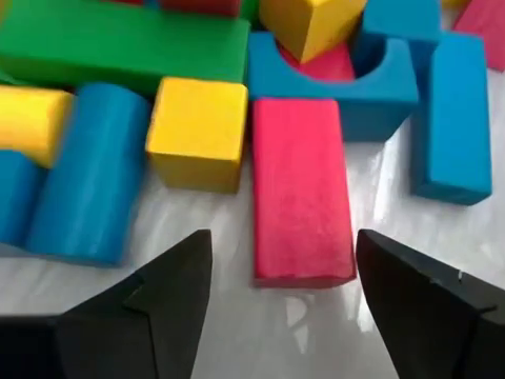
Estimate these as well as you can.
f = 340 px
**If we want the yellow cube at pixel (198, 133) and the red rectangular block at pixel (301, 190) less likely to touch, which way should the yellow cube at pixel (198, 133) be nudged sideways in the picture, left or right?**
Left.

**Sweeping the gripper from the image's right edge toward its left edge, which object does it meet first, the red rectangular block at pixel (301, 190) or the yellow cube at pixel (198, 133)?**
The red rectangular block.

